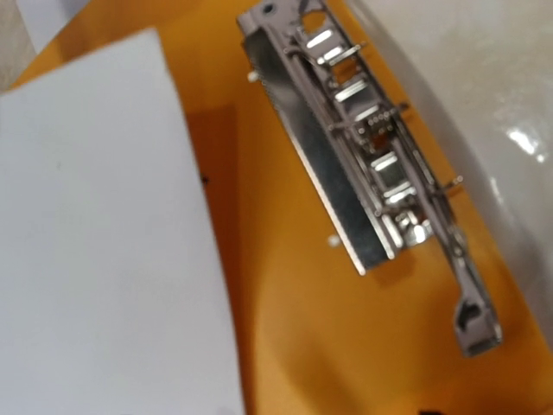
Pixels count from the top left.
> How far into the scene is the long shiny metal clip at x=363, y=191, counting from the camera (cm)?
I'd estimate 9.4 cm.
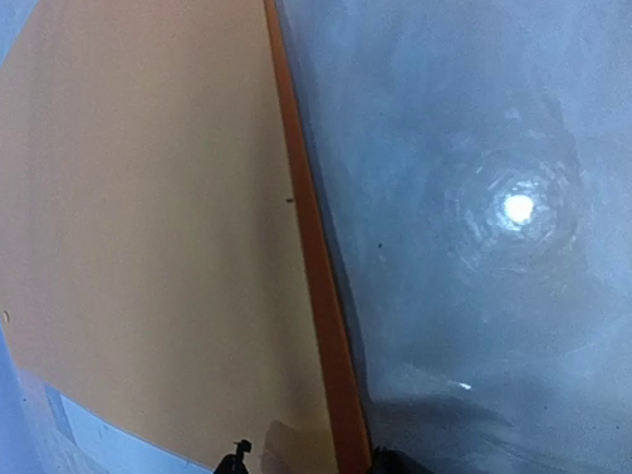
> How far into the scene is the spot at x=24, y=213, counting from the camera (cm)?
I'd estimate 24.0 cm.
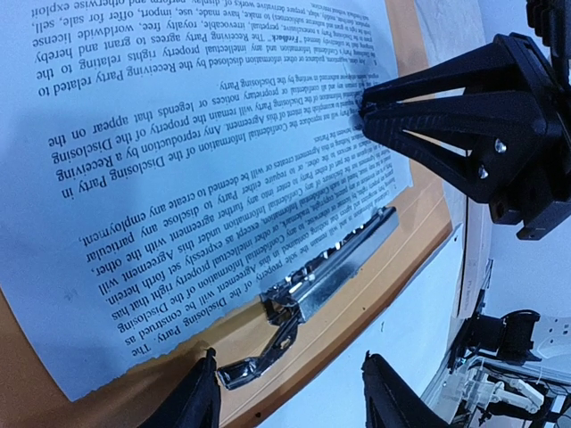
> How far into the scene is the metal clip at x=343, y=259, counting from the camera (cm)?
I'd estimate 13.5 cm.
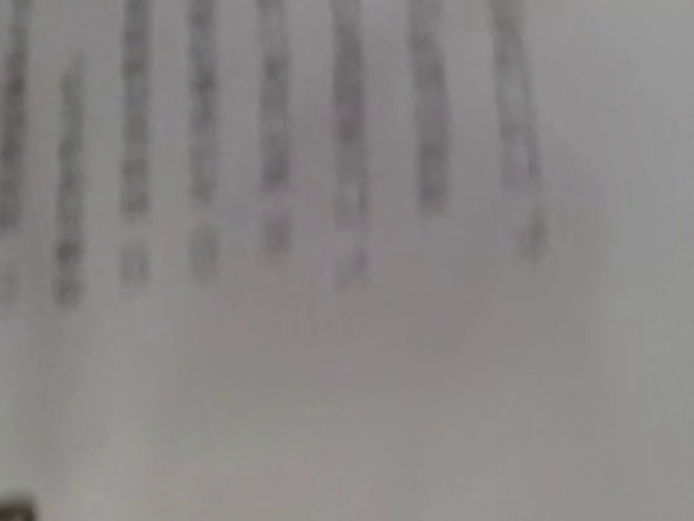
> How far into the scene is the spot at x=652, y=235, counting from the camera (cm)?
I'd estimate 10.0 cm.
